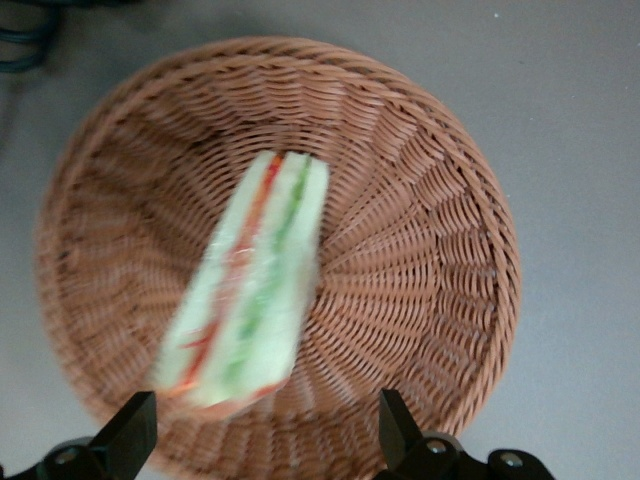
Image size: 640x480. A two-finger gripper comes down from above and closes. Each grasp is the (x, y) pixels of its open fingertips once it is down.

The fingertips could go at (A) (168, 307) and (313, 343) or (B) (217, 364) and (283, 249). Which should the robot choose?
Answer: A

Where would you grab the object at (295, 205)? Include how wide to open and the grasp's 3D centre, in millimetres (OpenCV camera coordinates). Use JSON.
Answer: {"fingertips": [[183, 281], [314, 337]], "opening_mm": 84, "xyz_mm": [-43, 38, 229]}

